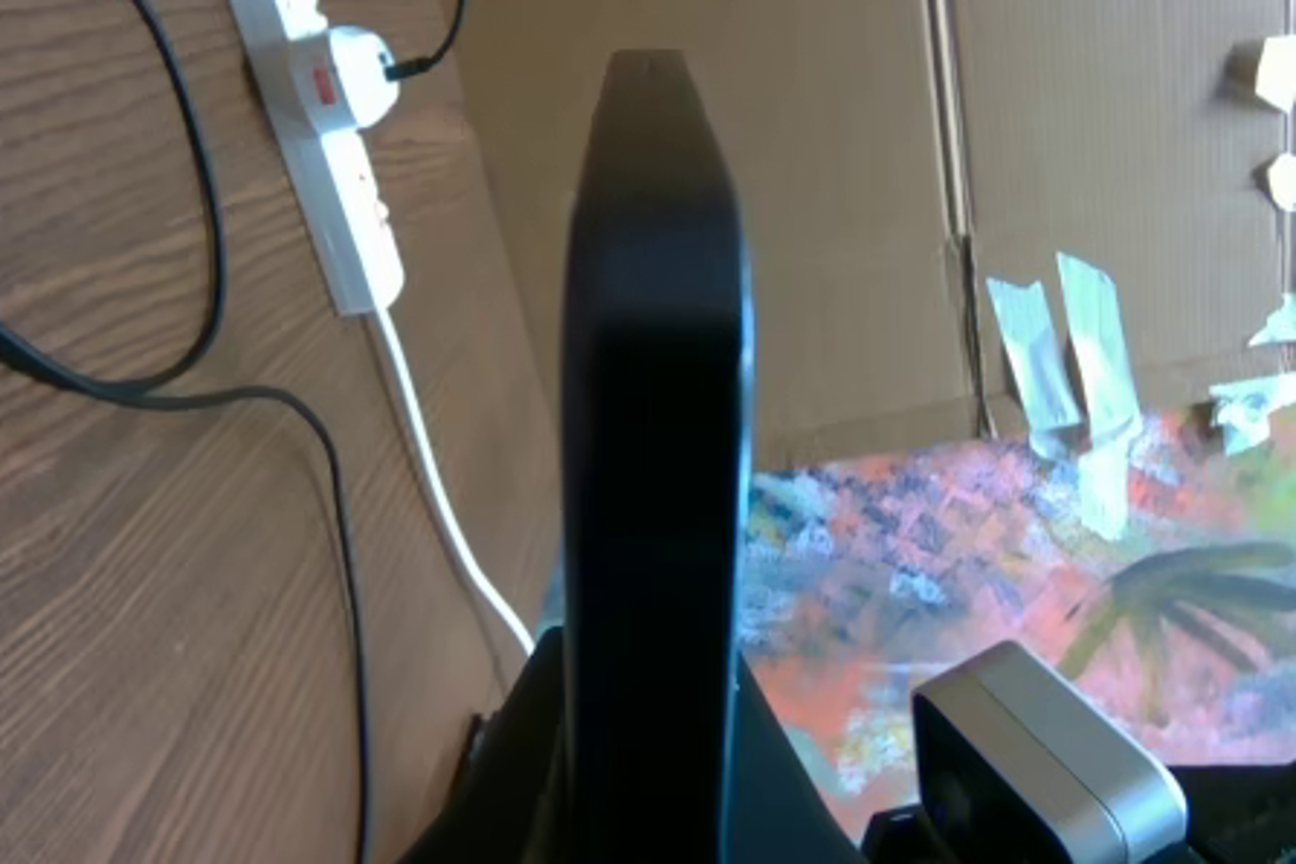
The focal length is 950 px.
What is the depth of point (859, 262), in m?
0.912
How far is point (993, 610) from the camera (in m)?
1.064
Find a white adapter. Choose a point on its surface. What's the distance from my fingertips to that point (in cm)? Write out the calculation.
Where the fingertips would meet: pixel (646, 677), depth ≈ 9.5 cm
White adapter: pixel (320, 65), depth ≈ 46.9 cm
Ahead = object depth - fingertip depth = 46.9 - 9.5 = 37.4 cm
Right of the fingertips ≈ -16.6 cm
Down from the fingertips ≈ -17.3 cm
Total distance = sqrt(ahead^2 + right^2 + down^2) = sqrt(37.4^2 + (-16.6)^2 + (-17.3)^2) = 44.4 cm
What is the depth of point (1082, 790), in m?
0.159
